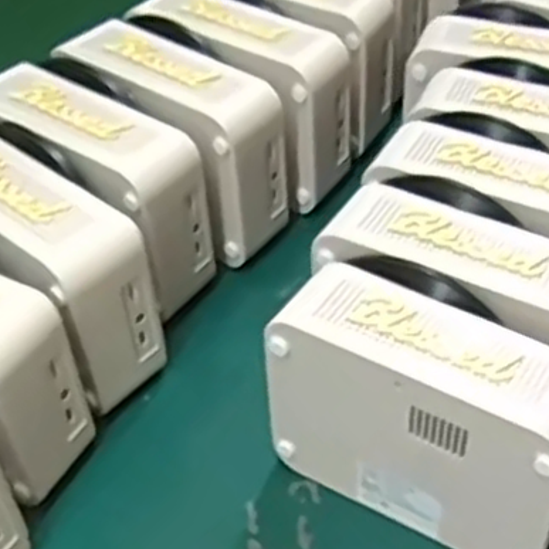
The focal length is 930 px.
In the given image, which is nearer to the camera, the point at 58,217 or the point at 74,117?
the point at 58,217

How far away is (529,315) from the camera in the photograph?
1.167 feet

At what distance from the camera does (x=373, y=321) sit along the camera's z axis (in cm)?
35.1

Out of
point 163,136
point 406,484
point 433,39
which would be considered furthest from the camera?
point 433,39

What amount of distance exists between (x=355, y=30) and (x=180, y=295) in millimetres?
176

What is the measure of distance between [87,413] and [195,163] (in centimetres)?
12.7

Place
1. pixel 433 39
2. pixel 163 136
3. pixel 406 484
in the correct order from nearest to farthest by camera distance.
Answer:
pixel 406 484
pixel 163 136
pixel 433 39

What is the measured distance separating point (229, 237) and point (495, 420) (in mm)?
218

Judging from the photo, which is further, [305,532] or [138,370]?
[138,370]

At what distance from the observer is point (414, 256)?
0.375 m

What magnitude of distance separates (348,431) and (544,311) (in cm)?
9.3

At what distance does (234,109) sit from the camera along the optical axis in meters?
0.459

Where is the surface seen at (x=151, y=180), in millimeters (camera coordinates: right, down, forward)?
(-55, -42, 432)

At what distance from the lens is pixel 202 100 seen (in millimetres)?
461

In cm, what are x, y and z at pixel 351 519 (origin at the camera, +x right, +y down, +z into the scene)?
(3.4, 10.8, 40.2)

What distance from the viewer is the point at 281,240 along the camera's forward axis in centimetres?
53.5

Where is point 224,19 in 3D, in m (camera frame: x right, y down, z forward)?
(-0.026, -0.137, 0.512)

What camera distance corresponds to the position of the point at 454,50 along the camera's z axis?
48.3 centimetres

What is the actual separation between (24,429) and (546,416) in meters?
0.206

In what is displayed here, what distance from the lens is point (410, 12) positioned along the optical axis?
23.04 inches

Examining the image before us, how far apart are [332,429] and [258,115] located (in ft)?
0.554

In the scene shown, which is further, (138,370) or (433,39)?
(433,39)

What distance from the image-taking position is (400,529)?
0.396 metres
